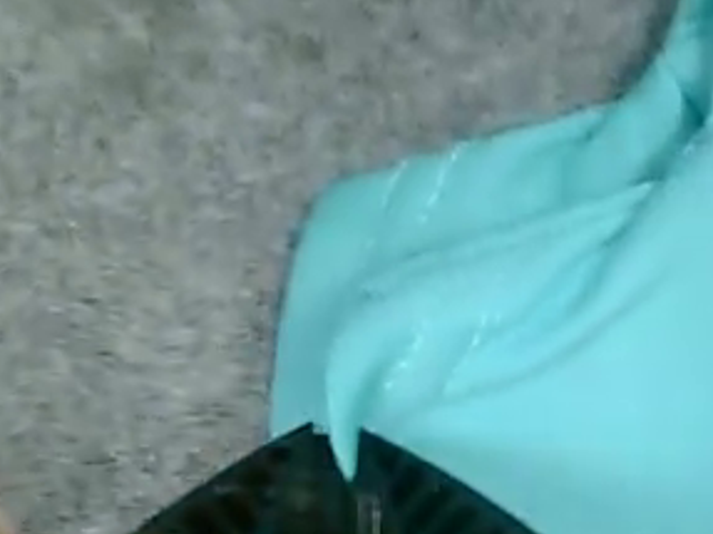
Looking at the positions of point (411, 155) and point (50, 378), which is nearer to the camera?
point (411, 155)

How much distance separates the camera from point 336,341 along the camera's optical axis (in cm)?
14.2

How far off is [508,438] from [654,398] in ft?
0.065

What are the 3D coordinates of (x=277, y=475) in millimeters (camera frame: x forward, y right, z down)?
(121, -8, 22)

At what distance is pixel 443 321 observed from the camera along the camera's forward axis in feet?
0.462

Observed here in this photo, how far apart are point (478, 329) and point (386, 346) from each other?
12 mm

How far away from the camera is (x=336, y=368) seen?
0.466 feet

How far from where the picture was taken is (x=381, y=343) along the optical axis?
0.142 metres

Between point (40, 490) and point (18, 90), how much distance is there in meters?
0.063

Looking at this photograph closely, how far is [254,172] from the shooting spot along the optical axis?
0.145 metres

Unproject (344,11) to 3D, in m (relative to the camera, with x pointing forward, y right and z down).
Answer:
(0.135, -0.001, -0.030)

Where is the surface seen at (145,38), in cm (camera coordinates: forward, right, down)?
(13.9, -2.5, -2.7)

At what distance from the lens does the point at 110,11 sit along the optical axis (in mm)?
138

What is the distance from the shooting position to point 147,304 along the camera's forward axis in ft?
0.512

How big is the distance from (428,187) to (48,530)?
85mm

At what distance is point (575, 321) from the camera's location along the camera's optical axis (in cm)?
14.0

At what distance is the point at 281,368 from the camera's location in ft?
0.505

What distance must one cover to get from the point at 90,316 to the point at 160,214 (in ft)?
0.064

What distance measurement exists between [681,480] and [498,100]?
5.6 cm
